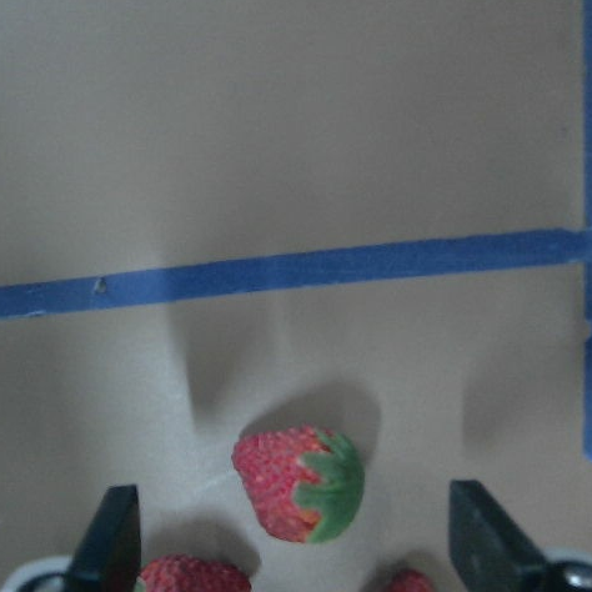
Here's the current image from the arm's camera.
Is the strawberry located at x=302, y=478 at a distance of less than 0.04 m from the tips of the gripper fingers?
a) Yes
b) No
a
